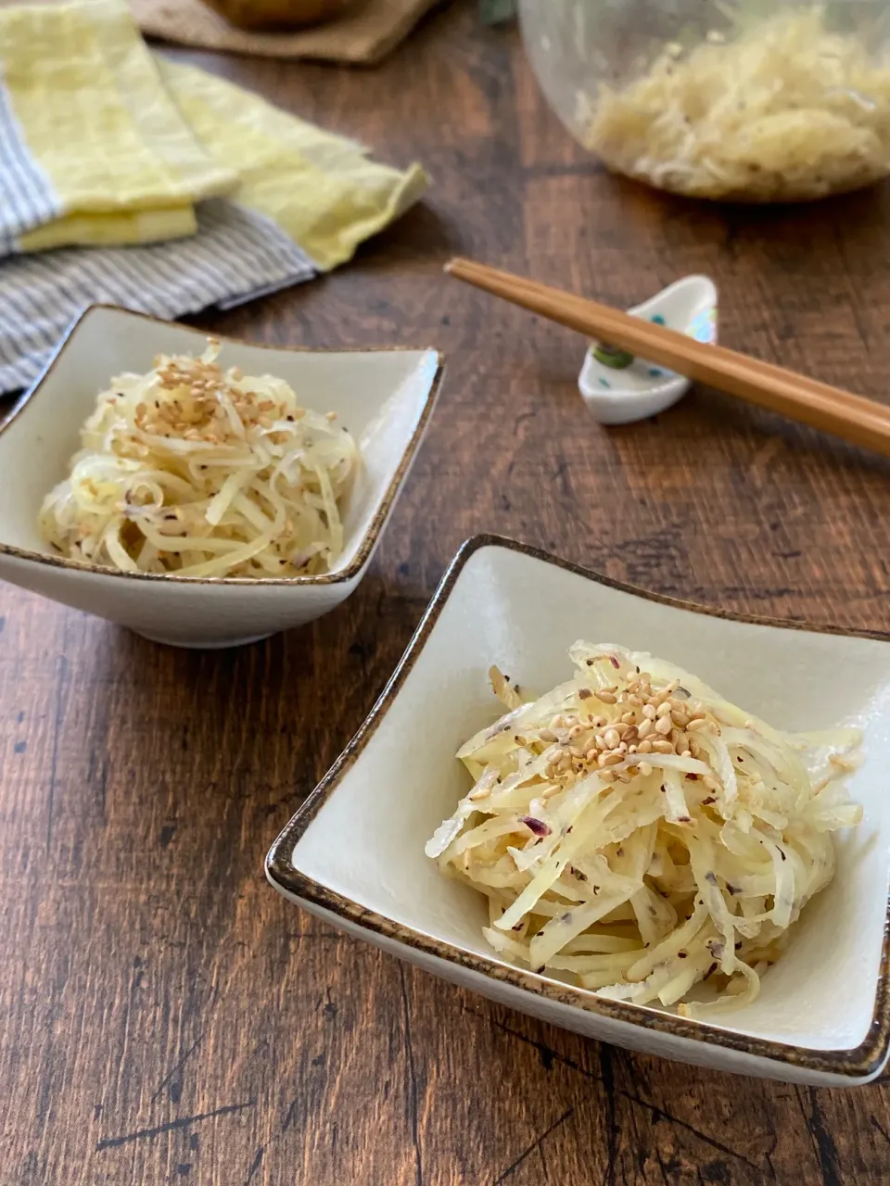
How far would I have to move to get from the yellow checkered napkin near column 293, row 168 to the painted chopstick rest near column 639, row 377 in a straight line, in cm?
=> 15.2 cm.
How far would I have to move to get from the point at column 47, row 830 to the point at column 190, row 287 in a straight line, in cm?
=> 18.4 cm.
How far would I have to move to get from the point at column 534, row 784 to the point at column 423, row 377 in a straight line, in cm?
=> 12.1 cm.
